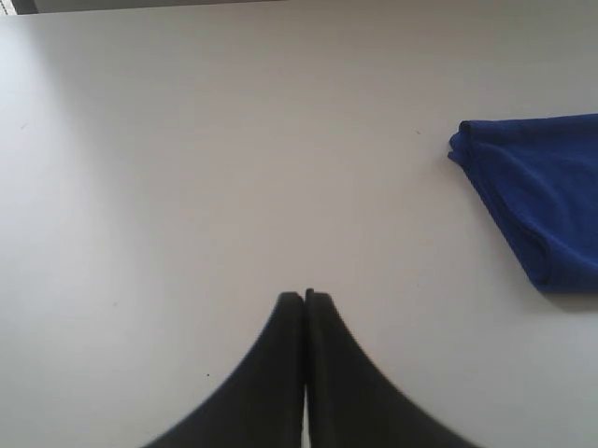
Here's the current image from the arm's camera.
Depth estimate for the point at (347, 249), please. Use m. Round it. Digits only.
0.30
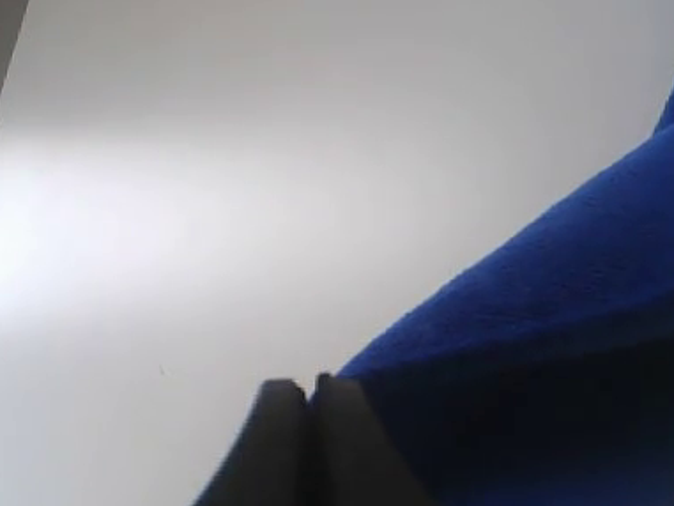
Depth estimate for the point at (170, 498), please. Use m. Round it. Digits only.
0.58
